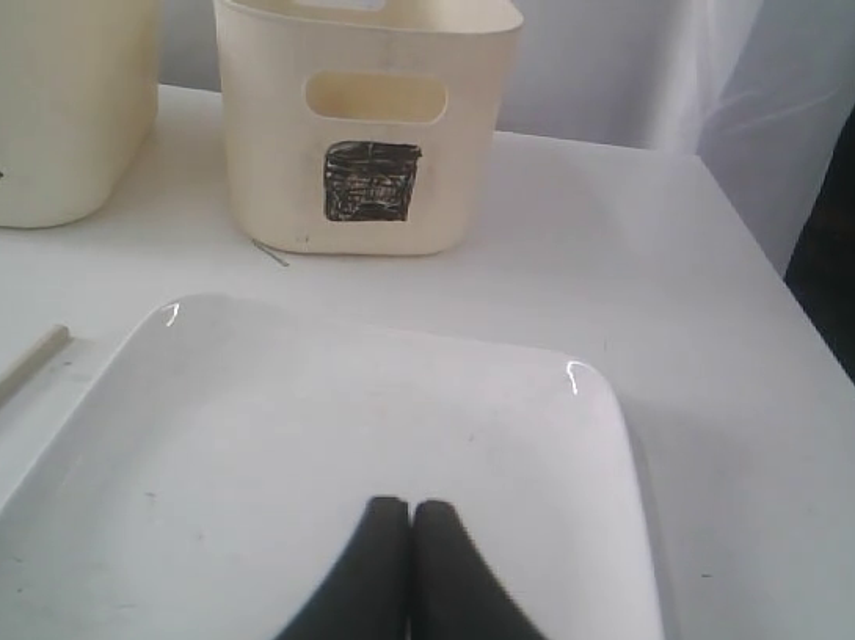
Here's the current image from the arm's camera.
In the photo, is the triangle bin located at (21, 110) right or left of the square bin located at (367, 127)?

left

To move the triangle bin located at (21, 110) onto the spot where the white plate located at (305, 520) is, which way and how far in camera left/right, up/down and forward/back? Use cm.

right 16.9 cm, down 20.0 cm, back 10.8 cm

up or down in the image to move the gripper toward the square bin located at (367, 127)?

up

